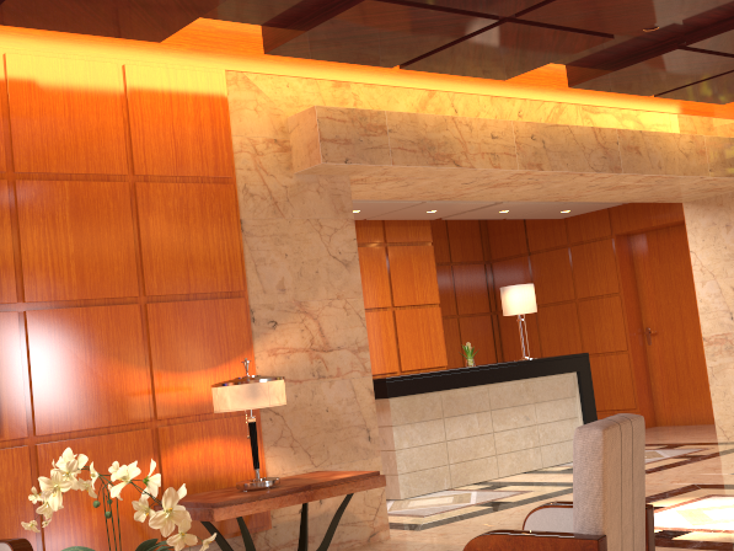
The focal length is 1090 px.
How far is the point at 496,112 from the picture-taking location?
945 centimetres

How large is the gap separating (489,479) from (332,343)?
3.66m

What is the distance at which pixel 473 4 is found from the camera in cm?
629

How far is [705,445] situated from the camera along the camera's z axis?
38.9ft

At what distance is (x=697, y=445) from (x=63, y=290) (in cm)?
778

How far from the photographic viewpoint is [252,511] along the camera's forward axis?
20.9ft

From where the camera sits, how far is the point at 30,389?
258 inches

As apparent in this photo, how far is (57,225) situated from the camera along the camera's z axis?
6777 mm

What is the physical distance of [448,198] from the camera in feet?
33.2

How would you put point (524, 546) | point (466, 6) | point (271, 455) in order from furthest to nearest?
point (271, 455) > point (466, 6) > point (524, 546)

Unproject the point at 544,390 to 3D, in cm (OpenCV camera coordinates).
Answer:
(189, 123, 1165)

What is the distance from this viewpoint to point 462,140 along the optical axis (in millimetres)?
8642

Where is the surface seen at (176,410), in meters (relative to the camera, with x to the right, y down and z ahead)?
(-1.24, 0.87, 7.11)

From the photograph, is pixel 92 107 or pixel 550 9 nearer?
pixel 550 9

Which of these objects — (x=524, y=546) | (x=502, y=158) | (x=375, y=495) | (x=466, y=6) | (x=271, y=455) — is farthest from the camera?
(x=502, y=158)

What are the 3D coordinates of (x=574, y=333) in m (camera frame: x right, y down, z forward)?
(2.99, 0.84, 15.64)

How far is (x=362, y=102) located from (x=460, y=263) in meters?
8.31

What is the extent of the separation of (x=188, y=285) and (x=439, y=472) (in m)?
4.22

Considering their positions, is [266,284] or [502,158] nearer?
[266,284]

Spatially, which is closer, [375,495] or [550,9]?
[550,9]

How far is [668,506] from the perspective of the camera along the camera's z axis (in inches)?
317

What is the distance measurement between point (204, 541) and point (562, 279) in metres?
12.7

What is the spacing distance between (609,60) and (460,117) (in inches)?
48.5
